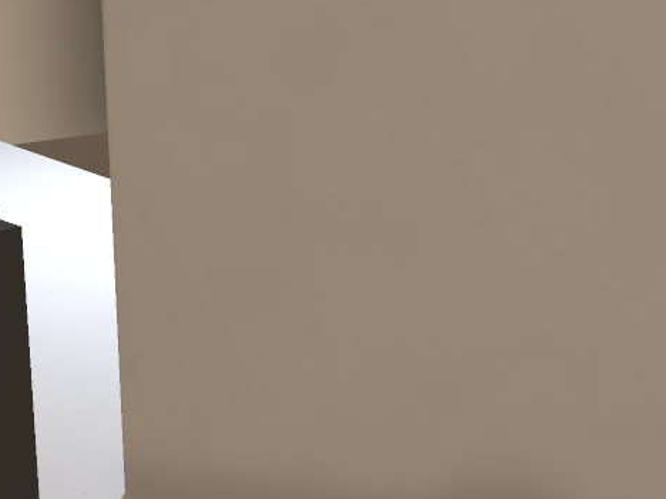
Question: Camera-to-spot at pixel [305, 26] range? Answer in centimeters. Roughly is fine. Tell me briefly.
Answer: About 83 centimeters from the camera.

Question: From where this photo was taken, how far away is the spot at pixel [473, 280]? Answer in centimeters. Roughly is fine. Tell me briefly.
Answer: Estimated at 85 centimeters.

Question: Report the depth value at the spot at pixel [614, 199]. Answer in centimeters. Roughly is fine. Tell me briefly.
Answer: Roughly 81 centimeters from the viewpoint.

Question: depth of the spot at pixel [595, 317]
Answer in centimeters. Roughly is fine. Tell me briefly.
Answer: Maybe 83 centimeters.

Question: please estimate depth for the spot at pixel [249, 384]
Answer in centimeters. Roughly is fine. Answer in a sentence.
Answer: The spot at pixel [249, 384] sits about 90 centimeters away.

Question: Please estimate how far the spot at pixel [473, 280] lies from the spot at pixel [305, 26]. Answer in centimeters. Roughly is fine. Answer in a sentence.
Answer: I'd say 18 centimeters.

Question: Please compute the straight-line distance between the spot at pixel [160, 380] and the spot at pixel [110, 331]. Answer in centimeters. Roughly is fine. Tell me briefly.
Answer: Looks like 37 centimeters.

